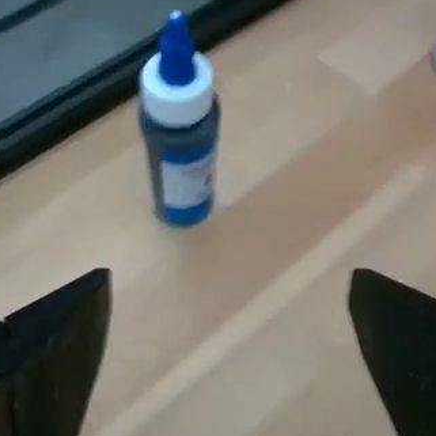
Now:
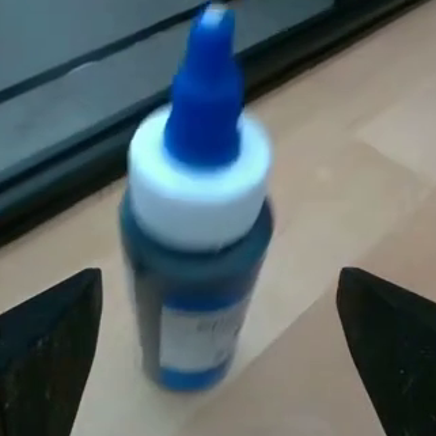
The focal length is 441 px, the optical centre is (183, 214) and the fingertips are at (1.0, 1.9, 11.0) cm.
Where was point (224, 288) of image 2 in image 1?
[196, 147]
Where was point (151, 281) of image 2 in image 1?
[154, 148]
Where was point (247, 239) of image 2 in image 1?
[206, 119]
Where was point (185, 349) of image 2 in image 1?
[177, 191]
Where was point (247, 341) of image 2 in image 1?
[221, 194]
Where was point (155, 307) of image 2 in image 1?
[158, 164]
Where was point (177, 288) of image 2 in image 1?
[169, 150]
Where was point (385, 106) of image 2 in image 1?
[347, 32]
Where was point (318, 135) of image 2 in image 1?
[290, 55]
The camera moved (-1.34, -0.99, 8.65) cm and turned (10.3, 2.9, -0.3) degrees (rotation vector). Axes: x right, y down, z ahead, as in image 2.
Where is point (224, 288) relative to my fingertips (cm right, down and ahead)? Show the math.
Same point in image 1: (196, 147)
Lens distortion: small
Without the rotation = (196, 147) rotated by (-10.3, -2.9, 0.3) degrees = (174, 227)
Parallax in y = 227 - 288 = -61 px
Pixels from centre = 227 - 214 = 13 px
Depth = (focal length × move down - pixels from centre × move ahead) / parallax = (441 × (-0.99) - 13 × 8.65) / (-61) = (-436.59 - 112.45) / (-61) = -549.04 / (-61) = 9.0 cm
Right of the camera = (x - centre x) × depth / focal length = (224 - 183) × 9.0 / 441 = 0.8 cm
Down from the camera = (y - centre y) × depth / focal length = (288 - 214) × 9.0 / 441 = 1.5 cm
Offset = (right, down, depth) - fingertips = (0.8, 1.5, 9.0) - (1.0, 1.9, 11.0) = (-0.2, -0.4, -2.0) cm
Is that point where the fingertips would close? maybe
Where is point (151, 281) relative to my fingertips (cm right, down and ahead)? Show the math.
Same point in image 1: (154, 148)
Lens distortion: small
Without the rotation = (154, 148) rotated by (-10.3, -2.9, 0.3) degrees = (132, 227)
Parallax in y = 227 - 281 = -54 px
Pixels from centre = 227 - 214 = 13 px
Depth = (focal length × move down - pixels from centre × move ahead) / parallax = (441 × (-0.99) - 13 × 8.65) / (-54) = (-436.59 - 112.45) / (-54) = -549.04 / (-54) = 10.2 cm
Right of the camera = (x - centre x) × depth / focal length = (151 - 183) × 10.2 / 441 = -0.7 cm
Down from the camera = (y - centre y) × depth / focal length = (281 - 214) × 10.2 / 441 = 1.5 cm
Offset = (right, down, depth) - fingertips = (-0.7, 1.5, 10.2) - (1.0, 1.9, 11.0) = (-1.7, -0.4, -0.8) cm
Is that point where the fingertips would close? yes
